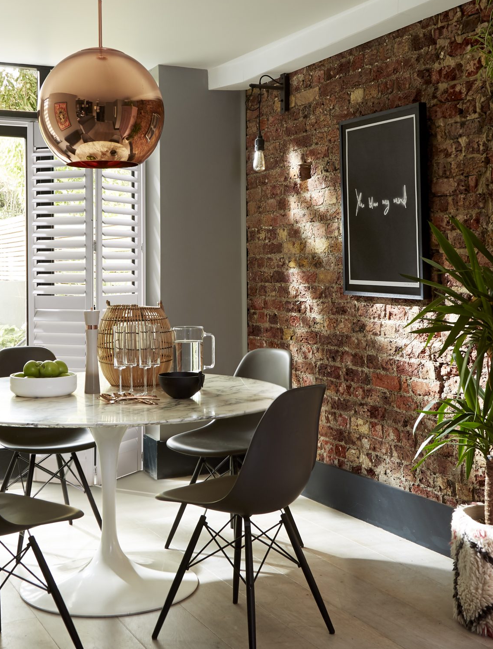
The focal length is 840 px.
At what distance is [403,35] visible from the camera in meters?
3.78

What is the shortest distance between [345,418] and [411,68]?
175 cm

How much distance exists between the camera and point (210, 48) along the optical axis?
4516mm

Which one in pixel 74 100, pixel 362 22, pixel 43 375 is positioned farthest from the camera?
pixel 362 22

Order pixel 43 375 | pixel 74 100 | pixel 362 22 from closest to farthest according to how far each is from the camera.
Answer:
1. pixel 74 100
2. pixel 43 375
3. pixel 362 22

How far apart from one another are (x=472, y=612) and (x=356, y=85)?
2437mm

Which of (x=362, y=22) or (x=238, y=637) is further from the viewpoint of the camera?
(x=362, y=22)

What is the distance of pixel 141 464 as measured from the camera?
5.20m

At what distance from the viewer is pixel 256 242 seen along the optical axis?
199 inches

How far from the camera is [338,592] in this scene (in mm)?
3339

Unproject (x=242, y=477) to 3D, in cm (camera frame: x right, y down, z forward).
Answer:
(-1, 47, 265)

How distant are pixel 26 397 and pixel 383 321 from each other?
5.76 ft

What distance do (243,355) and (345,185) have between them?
1455 millimetres

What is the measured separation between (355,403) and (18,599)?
1851 mm

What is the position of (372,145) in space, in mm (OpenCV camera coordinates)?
(597, -851, 3965)

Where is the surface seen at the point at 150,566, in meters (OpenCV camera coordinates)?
(-0.39, 0.98, 3.53)

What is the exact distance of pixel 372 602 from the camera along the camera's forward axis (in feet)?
10.6

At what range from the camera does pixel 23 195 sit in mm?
5152

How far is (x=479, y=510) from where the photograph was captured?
3197 millimetres

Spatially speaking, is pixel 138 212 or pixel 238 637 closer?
pixel 238 637

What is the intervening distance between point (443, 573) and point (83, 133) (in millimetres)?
2252

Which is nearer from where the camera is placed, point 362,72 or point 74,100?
point 74,100

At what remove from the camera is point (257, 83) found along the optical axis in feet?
15.7
